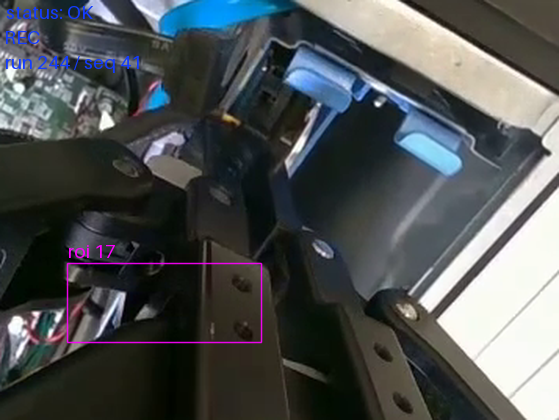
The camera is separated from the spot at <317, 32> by 0.15m.
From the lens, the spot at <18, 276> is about 0.10m away.
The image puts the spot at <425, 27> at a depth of 0.13m.
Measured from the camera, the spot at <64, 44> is 0.11m away.
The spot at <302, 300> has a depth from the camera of 0.11m.
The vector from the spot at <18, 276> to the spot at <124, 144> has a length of 0.03m.
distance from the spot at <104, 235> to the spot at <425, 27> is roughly 0.08m
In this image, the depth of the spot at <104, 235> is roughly 0.10m.
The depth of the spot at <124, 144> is 0.12m.
